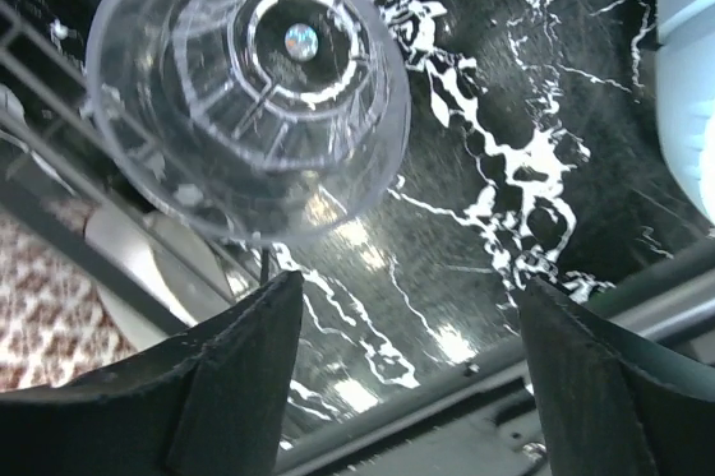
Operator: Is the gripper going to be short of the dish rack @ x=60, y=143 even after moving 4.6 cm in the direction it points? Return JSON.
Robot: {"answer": true}
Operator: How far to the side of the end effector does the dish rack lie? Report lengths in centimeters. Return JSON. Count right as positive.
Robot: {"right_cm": -16.0}
